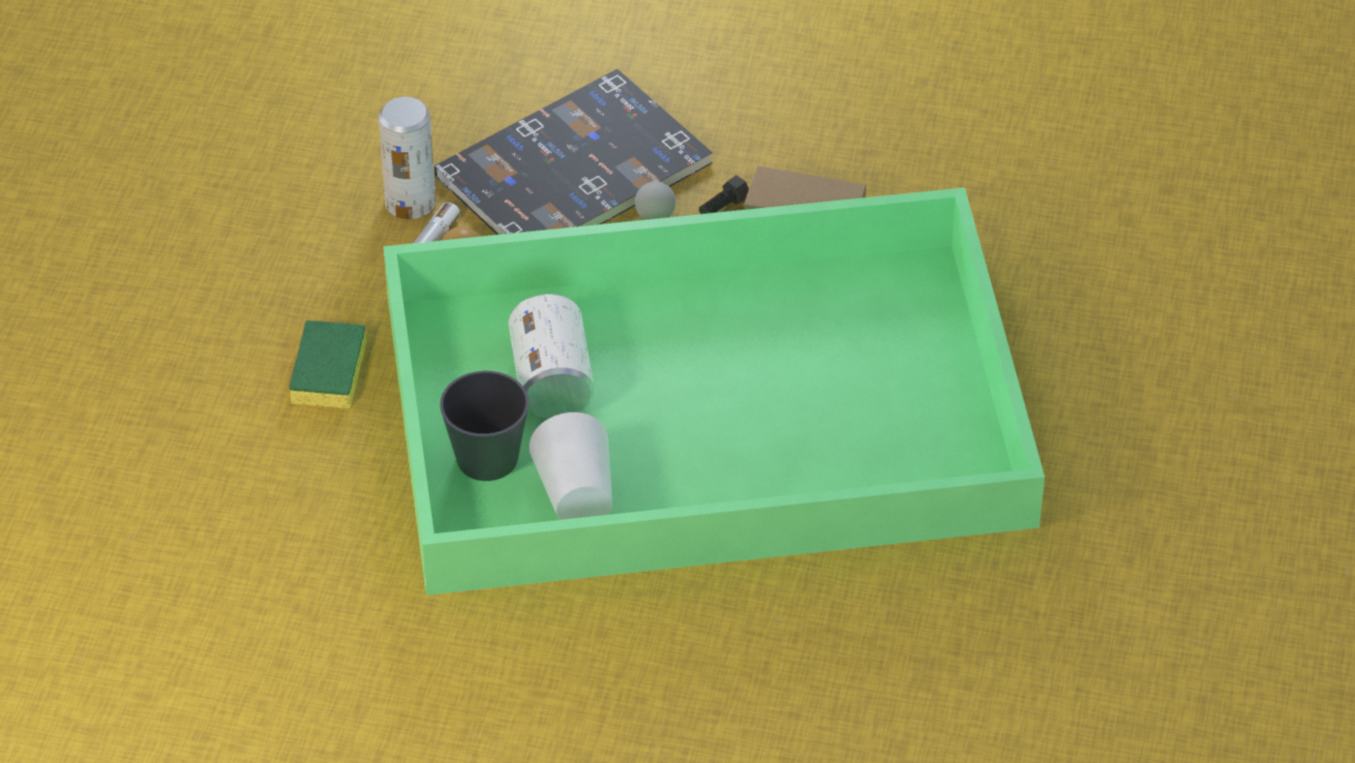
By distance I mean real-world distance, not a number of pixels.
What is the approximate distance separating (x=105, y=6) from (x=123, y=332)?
1.644 ft

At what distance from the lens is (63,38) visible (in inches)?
168.00

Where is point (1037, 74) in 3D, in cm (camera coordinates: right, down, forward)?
(39.1, -33.4, 422.9)

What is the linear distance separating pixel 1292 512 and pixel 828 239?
1.852 feet

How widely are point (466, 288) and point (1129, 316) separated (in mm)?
681

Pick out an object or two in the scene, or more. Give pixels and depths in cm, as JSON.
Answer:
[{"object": "sponge", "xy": [327, 364], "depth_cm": 390.1}, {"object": "bolt", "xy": [727, 196], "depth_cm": 407.5}]

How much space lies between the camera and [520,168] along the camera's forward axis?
13.469 feet

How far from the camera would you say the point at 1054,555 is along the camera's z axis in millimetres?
3766

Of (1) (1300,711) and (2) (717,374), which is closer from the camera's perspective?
(1) (1300,711)

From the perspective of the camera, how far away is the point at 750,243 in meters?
4.001

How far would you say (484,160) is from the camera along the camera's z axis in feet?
13.498

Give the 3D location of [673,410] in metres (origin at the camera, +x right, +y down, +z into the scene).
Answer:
(-0.004, 0.029, 3.891)

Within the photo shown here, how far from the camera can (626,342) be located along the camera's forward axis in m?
3.954

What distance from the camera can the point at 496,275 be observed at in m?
3.982

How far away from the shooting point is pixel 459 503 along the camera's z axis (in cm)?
380.7

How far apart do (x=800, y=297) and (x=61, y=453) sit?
768 millimetres
